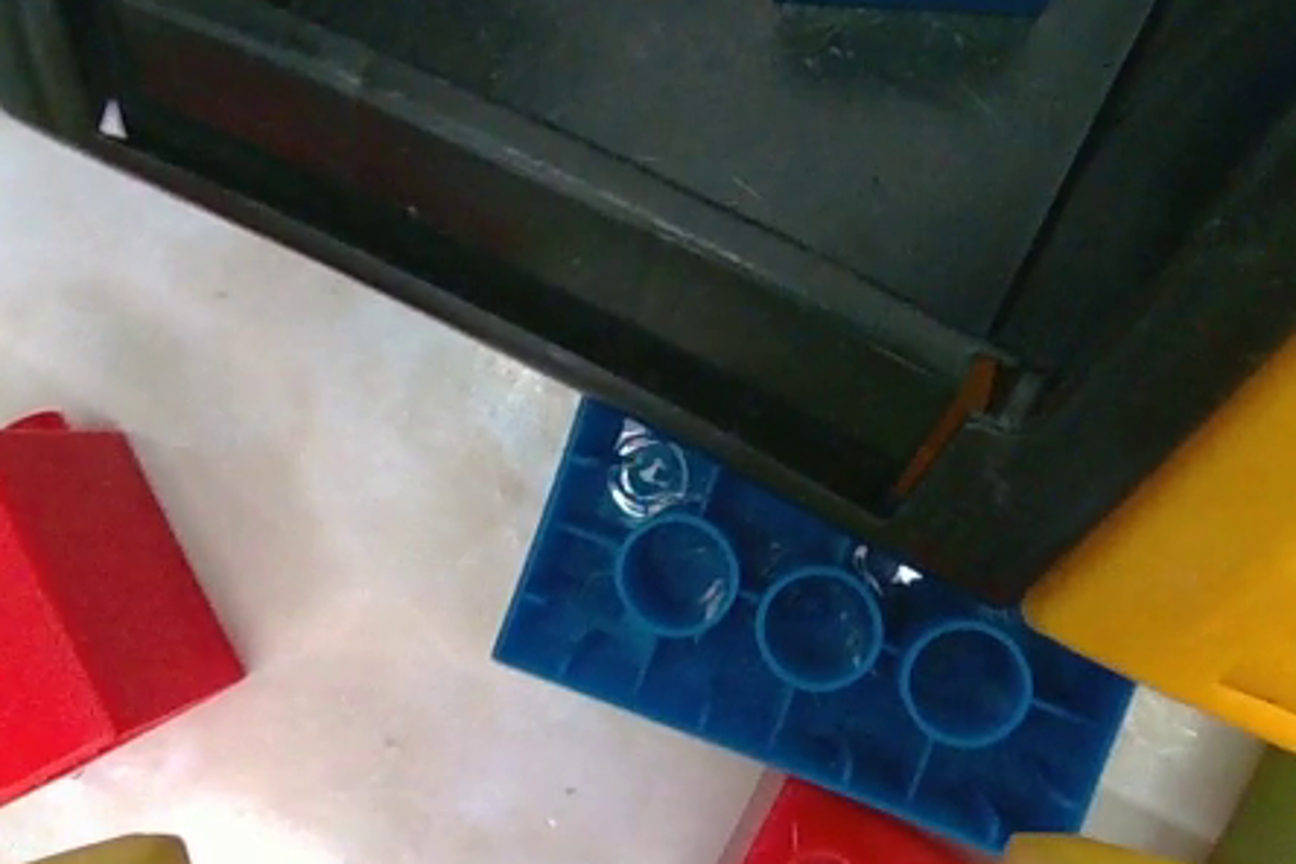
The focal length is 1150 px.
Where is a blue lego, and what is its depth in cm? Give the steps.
Location: (696, 605)
Edge pixels: (539, 529), (1108, 749)
Size in pixels = sqrt((1108 - 539)^2 + (749 - 529)^2) = 610 px
True size ≈ 6.4 cm
Depth = focal length * true size / size in pixels = 1150 * 6.4 / 610 = 12.1 cm
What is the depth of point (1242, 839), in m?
0.132
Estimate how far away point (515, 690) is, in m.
0.150
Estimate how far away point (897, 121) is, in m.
0.138
